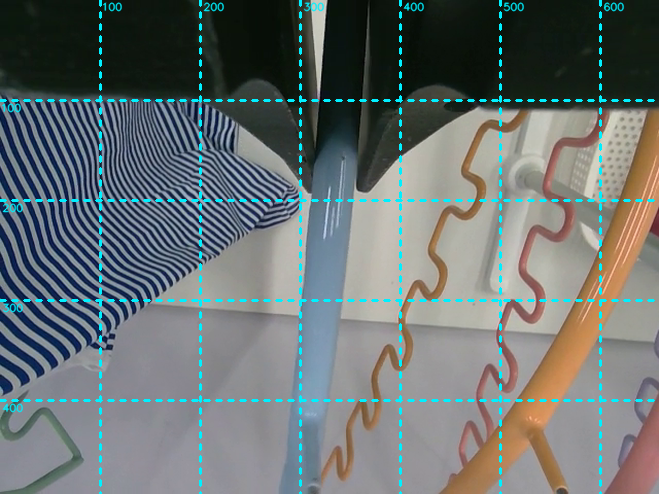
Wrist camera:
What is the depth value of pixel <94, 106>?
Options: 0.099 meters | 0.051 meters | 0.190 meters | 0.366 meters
0.366 meters
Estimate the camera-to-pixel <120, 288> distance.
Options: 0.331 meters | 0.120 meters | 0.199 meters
0.331 meters
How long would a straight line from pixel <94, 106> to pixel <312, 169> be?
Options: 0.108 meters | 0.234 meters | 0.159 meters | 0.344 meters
0.344 meters
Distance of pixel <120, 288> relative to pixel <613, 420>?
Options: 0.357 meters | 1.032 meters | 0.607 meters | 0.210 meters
0.607 meters
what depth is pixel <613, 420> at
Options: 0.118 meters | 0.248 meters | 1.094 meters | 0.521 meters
0.521 meters
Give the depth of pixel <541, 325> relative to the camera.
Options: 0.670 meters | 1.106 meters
0.670 meters
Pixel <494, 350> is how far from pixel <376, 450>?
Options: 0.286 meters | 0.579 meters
0.286 meters
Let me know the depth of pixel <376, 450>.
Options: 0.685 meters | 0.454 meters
0.454 meters
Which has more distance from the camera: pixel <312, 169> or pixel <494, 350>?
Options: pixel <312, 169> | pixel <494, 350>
pixel <494, 350>
